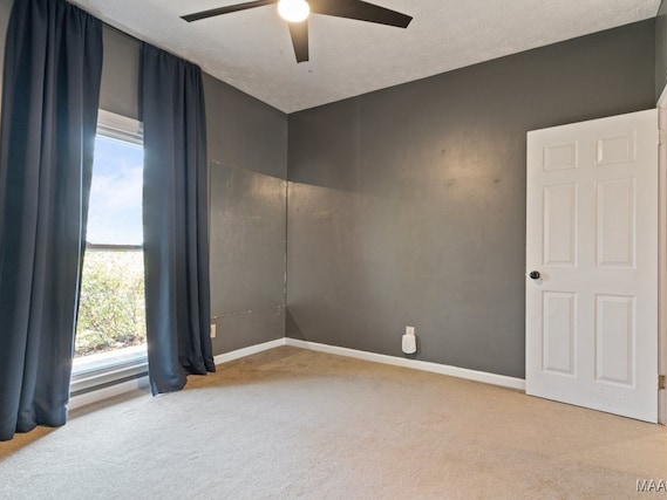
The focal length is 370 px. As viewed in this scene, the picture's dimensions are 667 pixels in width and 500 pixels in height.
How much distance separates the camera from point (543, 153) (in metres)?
2.82

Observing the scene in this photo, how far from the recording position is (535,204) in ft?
9.35

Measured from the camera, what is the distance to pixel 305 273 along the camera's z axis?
14.1 feet

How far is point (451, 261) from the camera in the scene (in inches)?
132

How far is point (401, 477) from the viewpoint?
1820 millimetres

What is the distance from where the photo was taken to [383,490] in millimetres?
1720

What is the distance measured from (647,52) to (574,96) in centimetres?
48

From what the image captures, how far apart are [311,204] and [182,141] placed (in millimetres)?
1551

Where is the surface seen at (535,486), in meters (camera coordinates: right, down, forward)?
(0.96, 1.12, 1.74)

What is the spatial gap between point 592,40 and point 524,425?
9.28ft

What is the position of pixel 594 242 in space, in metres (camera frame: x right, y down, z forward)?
(1.87, -0.05, 2.62)

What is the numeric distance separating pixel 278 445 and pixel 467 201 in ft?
8.05

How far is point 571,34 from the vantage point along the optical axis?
2.77 m

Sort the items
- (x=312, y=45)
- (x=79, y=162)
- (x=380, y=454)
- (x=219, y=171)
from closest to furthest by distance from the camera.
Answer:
(x=380, y=454), (x=79, y=162), (x=312, y=45), (x=219, y=171)

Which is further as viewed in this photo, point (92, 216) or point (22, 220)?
point (92, 216)

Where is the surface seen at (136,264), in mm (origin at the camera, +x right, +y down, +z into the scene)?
(-1647, 118, 3100)

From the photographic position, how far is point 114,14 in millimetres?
2630

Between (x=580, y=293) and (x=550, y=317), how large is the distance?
0.28 m

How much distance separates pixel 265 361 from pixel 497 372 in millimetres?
2163

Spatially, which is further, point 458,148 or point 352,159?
point 352,159

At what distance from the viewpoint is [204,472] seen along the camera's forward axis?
185cm

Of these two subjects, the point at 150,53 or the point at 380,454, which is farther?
the point at 150,53

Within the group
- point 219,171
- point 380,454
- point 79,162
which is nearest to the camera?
point 380,454
